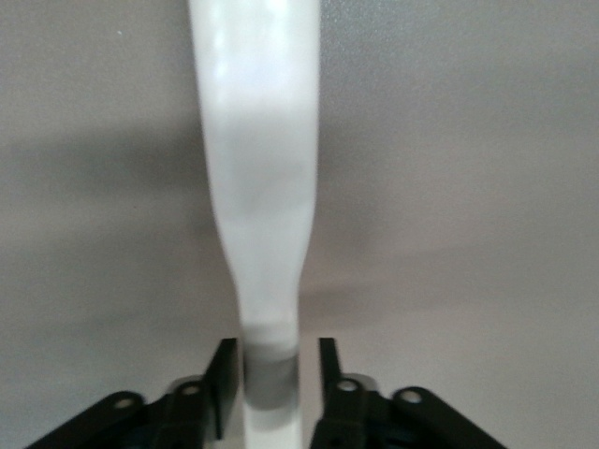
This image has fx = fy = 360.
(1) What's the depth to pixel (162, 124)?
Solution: around 16.1 centimeters
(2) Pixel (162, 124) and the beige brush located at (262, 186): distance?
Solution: around 7.1 centimeters
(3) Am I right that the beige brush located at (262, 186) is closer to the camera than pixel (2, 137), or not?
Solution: yep
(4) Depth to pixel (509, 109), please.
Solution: around 16.8 centimeters
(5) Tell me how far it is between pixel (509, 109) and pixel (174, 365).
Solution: around 22.3 centimeters
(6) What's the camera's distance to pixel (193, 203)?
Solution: around 17.6 centimeters
